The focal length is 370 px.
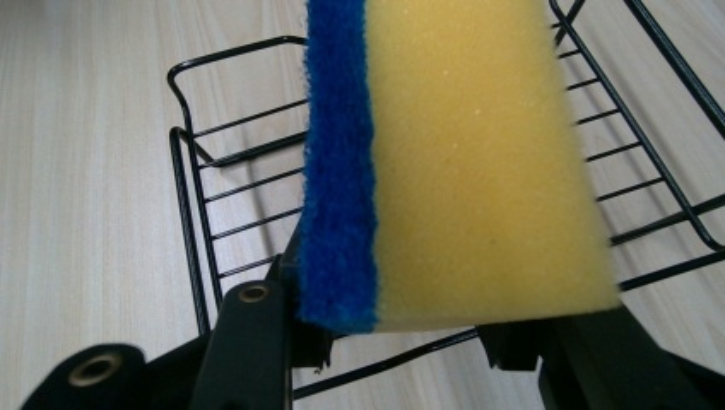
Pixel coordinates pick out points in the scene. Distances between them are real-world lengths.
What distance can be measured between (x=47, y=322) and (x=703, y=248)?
0.33m

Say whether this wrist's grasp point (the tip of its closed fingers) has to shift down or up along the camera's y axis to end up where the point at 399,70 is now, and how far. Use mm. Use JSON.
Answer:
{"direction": "up", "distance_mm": 28}

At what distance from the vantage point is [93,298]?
192 mm

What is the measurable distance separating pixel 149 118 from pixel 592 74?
26.4 cm

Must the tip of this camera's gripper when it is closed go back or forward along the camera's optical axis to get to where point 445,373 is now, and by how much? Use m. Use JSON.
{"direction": "forward", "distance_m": 0.055}

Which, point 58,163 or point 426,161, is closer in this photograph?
point 426,161

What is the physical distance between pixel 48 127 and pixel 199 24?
4.50 inches

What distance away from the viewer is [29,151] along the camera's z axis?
22.5 centimetres

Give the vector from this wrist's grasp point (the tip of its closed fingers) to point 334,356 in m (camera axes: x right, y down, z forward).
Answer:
(-0.022, 0.064, 0.061)

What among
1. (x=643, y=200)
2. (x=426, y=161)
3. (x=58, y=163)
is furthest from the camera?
(x=58, y=163)

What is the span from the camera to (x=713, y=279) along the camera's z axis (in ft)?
0.57

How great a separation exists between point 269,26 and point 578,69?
19.2 cm

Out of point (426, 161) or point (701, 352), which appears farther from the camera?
point (701, 352)

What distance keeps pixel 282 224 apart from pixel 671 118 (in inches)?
8.59

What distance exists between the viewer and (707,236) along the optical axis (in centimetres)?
14.5

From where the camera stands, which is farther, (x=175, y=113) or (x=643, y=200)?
(x=175, y=113)

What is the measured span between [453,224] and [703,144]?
8.74 inches

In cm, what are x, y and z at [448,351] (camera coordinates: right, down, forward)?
(4.0, 6.7, 17.0)

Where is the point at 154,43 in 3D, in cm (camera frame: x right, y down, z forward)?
(-13.8, -10.8, 24.6)

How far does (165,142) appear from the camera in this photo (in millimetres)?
220

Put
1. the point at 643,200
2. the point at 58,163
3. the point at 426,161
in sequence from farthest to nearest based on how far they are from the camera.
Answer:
the point at 58,163 > the point at 643,200 > the point at 426,161

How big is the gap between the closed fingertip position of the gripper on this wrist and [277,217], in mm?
100

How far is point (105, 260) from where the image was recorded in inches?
7.79

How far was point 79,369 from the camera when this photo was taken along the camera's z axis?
5.6 centimetres

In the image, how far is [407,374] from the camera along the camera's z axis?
0.17 meters

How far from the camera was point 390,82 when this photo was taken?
0.189 feet

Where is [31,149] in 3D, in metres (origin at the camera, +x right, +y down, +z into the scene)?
(-0.202, -0.034, 0.226)
